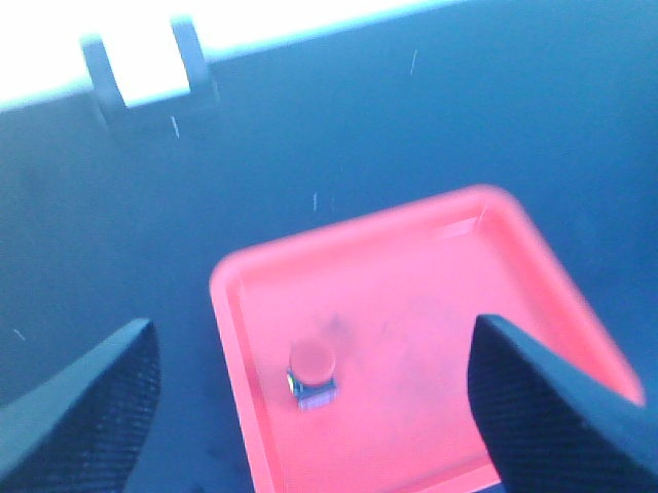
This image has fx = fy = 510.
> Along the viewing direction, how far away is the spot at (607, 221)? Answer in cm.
approx. 59.1 cm
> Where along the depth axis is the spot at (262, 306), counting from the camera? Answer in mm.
approx. 514 mm
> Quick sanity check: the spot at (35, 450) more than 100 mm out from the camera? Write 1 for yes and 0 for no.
0
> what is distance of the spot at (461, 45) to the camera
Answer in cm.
approx. 79.5 cm
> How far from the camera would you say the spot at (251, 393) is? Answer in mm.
approx. 431 mm
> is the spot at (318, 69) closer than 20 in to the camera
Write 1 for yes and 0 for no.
0
